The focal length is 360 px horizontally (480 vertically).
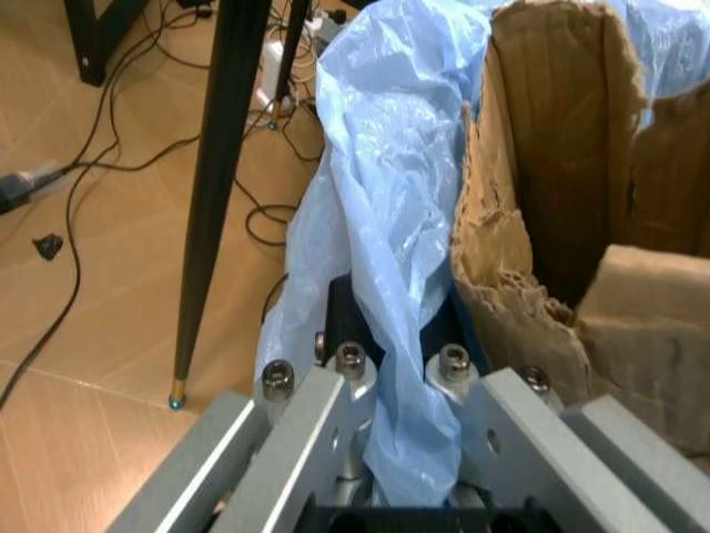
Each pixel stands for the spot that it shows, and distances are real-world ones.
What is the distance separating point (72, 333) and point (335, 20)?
4.383ft

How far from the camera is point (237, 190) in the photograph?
3.486ft

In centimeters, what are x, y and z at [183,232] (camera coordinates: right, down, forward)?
(-44.9, -8.7, 94.7)

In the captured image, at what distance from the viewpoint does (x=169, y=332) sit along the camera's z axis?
82.5 cm

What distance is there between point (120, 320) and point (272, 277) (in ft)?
1.176

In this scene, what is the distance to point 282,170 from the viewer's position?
1.159 metres

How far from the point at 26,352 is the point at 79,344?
8.8cm

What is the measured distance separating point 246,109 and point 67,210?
756 mm

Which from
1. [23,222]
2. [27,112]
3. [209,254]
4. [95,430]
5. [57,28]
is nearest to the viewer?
[209,254]

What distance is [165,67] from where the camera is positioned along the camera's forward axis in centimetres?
118.4

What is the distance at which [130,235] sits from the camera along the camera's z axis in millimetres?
895

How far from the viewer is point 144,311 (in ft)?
2.719

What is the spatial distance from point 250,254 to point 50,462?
1.713 feet

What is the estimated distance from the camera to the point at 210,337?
852 mm

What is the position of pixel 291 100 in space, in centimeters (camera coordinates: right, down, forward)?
(-21.9, -46.9, 127.3)

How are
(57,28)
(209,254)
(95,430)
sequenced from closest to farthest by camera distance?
(209,254), (95,430), (57,28)

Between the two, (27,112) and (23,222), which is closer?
(23,222)

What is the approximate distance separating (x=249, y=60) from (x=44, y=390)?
697 mm

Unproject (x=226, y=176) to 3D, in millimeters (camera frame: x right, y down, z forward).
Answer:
(-154, -92, 436)

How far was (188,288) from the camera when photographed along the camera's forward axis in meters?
0.535

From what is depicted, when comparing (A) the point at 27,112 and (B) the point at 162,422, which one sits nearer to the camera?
(B) the point at 162,422

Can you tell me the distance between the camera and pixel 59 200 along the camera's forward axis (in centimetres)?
87.3
